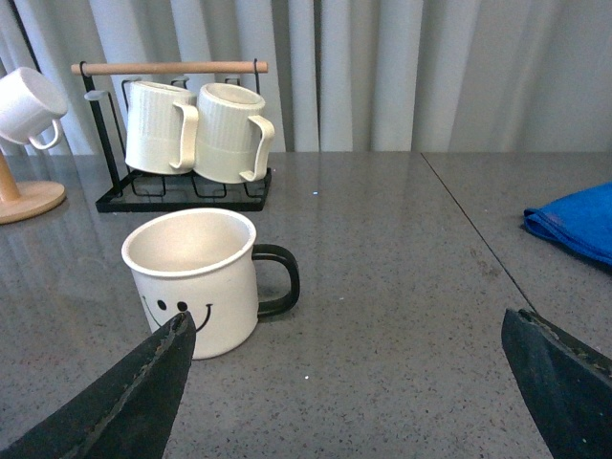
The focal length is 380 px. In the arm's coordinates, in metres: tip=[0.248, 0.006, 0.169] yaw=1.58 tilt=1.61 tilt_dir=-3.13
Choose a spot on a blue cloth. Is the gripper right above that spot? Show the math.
Blue cloth: at (574, 225)
Where the gripper would land: below the picture
Error right in the picture ~ 0.289 m
Error up in the picture ~ 0.307 m
Picture right, in the arm's axes = (cos(yaw), sin(yaw)) = (cos(1.58), sin(1.58)) = (-0.009, 1.000)
Picture up, in the arm's axes = (-sin(yaw), cos(yaw)) = (-1.000, -0.009)
Move = error right * picture right + error up * picture up = 0.289 * (-0.009, 1.000) + 0.307 * (-1.000, -0.009) = (-0.310, 0.286) m
Target = tip + move = (0.248, 0.006) + (-0.310, 0.286) = (-0.062, 0.292) m
Length of the move = sqrt((-0.310)**2 + 0.286**2) = 0.422 m
Lined up (within 0.02 m)? 0.422 >= 0.02, so no
